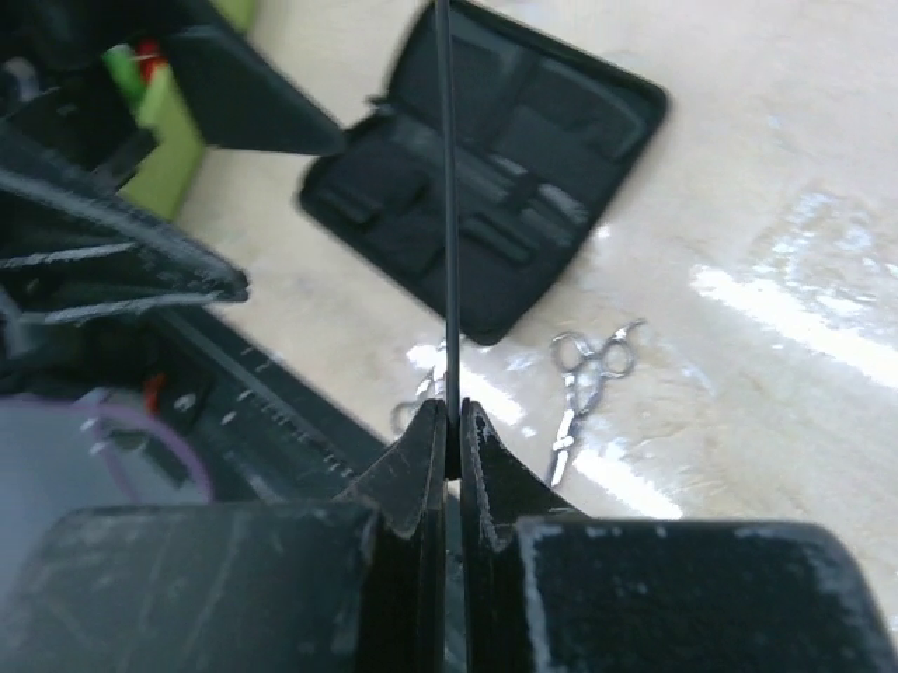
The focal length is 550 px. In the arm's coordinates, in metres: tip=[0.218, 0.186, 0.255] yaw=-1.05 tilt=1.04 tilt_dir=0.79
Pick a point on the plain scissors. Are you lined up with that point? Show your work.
Plain scissors: pixel (591, 363)
Spot straight below the gripper: (614, 406)
Offset right in the image ≈ -0.014 m
Offset up in the image ≈ 0.030 m
Image right, in the arm's axes = (cos(yaw), sin(yaw)) = (cos(-1.05), sin(-1.05)) = (0.498, -0.867)
Image up, in the arm's axes = (-sin(yaw), cos(yaw)) = (0.867, 0.498)
Move = offset right * image right + offset up * image up = -0.014 * (0.498, -0.867) + 0.030 * (0.867, 0.498) = (0.019, 0.027) m
Goal = tip + move = (0.218, 0.186) + (0.019, 0.027) = (0.237, 0.213) m
Distance to move = sqrt(0.019^2 + 0.027^2) = 0.033 m
Lined up (within 0.02 m)? 0.033 >= 0.02, so no
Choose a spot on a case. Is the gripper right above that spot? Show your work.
Case: pixel (556, 125)
Spot straight below the gripper: (614, 406)
Offset right in the image ≈ -0.030 m
Offset up in the image ≈ 0.197 m
Image right, in the arm's axes = (cos(yaw), sin(yaw)) = (cos(-1.05), sin(-1.05)) = (0.498, -0.867)
Image up, in the arm's axes = (-sin(yaw), cos(yaw)) = (0.867, 0.498)
Move = offset right * image right + offset up * image up = -0.030 * (0.498, -0.867) + 0.197 * (0.867, 0.498) = (0.156, 0.124) m
Goal = tip + move = (0.218, 0.186) + (0.156, 0.124) = (0.374, 0.310) m
Distance to move = sqrt(0.156^2 + 0.124^2) = 0.199 m
Lined up (within 0.02 m)? 0.199 >= 0.02, so no
